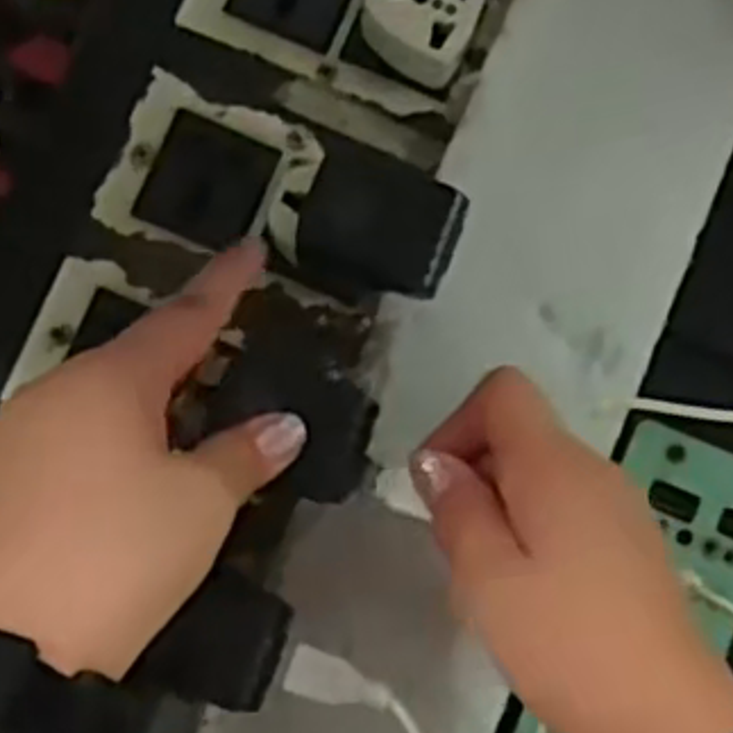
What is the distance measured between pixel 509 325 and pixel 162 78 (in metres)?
0.152

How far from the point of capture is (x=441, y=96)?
1.553ft

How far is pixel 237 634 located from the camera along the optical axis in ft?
1.322

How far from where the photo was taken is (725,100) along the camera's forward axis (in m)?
0.466

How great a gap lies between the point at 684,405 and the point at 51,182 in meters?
0.238

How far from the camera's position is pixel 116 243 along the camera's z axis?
465mm

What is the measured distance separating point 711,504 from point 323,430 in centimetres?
15.0

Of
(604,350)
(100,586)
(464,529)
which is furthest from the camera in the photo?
(604,350)

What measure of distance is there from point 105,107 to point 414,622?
21.2 centimetres

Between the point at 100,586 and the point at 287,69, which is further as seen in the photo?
the point at 287,69

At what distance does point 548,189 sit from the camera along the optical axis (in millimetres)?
464

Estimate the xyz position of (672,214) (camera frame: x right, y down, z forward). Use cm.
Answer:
(10.9, -5.4, 46.2)

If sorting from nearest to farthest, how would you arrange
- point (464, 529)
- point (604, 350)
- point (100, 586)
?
point (100, 586), point (464, 529), point (604, 350)

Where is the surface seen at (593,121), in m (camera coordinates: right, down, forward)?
(0.081, -0.088, 0.465)

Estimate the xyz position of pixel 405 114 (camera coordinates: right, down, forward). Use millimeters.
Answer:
(14, -91, 473)

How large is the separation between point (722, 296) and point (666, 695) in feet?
0.563

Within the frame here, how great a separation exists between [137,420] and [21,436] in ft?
0.105

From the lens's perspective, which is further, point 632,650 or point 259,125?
point 259,125

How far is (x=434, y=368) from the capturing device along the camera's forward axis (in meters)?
0.453

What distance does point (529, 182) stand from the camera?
0.464 meters

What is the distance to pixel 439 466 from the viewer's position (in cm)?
40.5

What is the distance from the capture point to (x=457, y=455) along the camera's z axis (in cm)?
40.7
